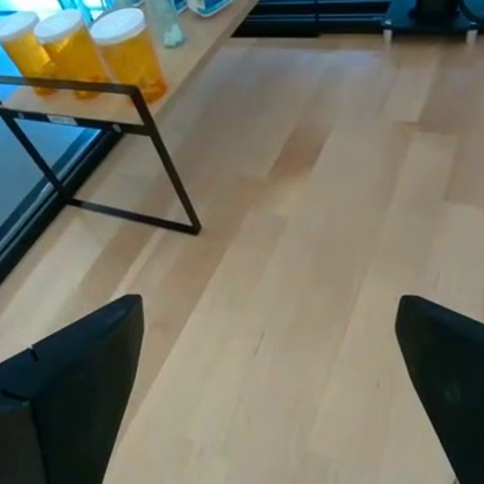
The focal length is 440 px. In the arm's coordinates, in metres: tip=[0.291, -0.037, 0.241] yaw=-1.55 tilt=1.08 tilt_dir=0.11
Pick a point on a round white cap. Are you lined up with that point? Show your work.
Round white cap: pixel (23, 20)
Where the gripper would land if it went straight down: below the picture
Error right in the picture: about -0.208 m
Error up in the picture: about 0.361 m
Picture right, in the arm's axes = (cos(yaw), sin(yaw)) = (cos(-1.55), sin(-1.55)) = (0.021, -1.000)
Picture up, in the arm's axes = (-sin(yaw), cos(yaw)) = (1.000, 0.021)
Move = error right * picture right + error up * picture up = -0.208 * (0.021, -1.000) + 0.361 * (1.000, 0.021) = (0.357, 0.216) m
Target = tip + move = (0.291, -0.037) + (0.357, 0.216) = (0.648, 0.179) m
Length of the move = sqrt(0.357^2 + 0.216^2) = 0.417 m
Lined up (within 0.02 m)? 0.417 >= 0.02, so no
